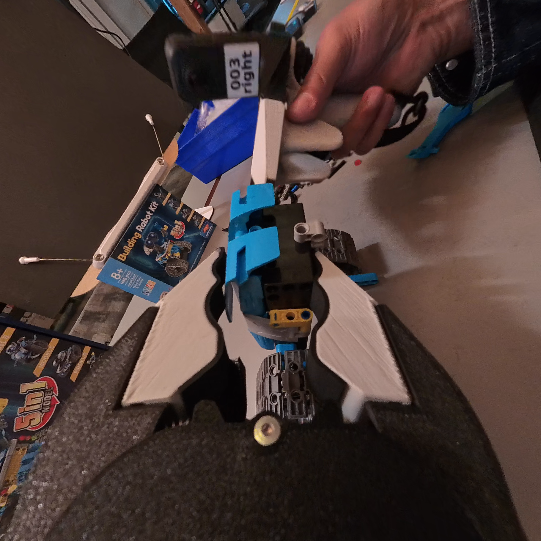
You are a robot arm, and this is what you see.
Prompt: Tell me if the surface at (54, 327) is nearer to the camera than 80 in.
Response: no

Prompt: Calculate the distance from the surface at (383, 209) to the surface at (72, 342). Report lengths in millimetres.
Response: I'd say 446 mm.

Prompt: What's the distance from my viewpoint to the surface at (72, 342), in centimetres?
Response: Approximately 34.1 cm.

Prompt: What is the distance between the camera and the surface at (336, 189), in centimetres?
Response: Its depth is about 31.9 cm.

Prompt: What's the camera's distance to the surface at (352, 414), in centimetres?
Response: About 6.5 cm.

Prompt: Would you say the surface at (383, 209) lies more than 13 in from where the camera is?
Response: no

